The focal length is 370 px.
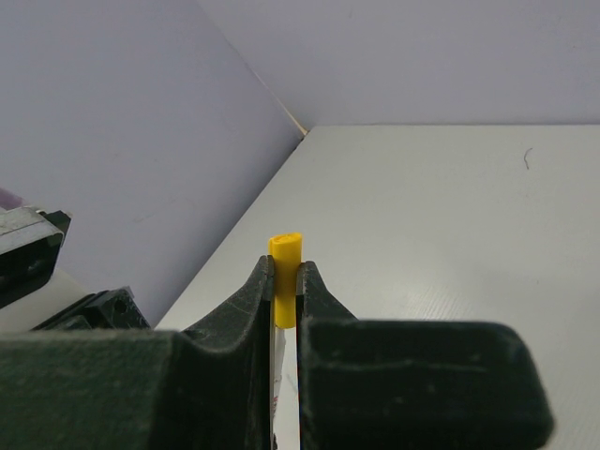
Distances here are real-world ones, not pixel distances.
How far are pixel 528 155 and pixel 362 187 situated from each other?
9.30 inches

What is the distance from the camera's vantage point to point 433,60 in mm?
488

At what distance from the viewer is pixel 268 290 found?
0.107m

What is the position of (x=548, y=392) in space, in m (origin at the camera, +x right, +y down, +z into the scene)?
(0.198, 0.139, 0.298)

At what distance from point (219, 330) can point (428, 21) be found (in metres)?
0.483

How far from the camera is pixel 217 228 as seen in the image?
81.8 centimetres

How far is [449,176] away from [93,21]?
0.623 m

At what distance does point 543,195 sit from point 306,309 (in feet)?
1.350

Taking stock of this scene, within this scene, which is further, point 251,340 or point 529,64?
point 529,64

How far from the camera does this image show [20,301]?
186mm

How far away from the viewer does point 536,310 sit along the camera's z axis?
1.114 feet

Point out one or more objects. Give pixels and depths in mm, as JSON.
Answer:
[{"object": "bench", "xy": [450, 233], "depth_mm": 446}, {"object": "yellow cap", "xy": [285, 248], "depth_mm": 138}]

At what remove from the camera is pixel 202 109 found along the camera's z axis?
0.747 metres

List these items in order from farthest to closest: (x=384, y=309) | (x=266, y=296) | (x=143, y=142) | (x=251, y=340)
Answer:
(x=143, y=142)
(x=384, y=309)
(x=266, y=296)
(x=251, y=340)

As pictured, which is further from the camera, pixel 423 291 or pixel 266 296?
pixel 423 291

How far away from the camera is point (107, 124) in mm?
648

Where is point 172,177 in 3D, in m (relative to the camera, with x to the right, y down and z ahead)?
(-0.269, -0.089, 0.736)

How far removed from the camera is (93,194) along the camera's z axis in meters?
0.656
